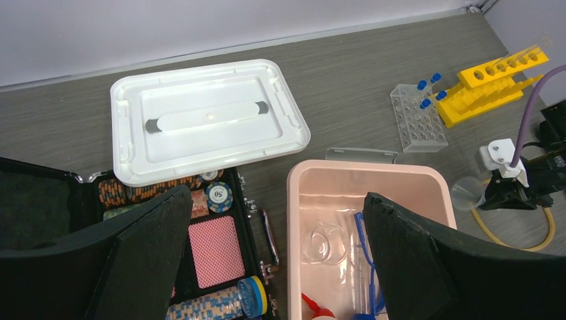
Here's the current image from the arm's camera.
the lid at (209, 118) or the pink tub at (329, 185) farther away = lid
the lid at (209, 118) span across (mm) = 293
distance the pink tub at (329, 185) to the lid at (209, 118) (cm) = 23
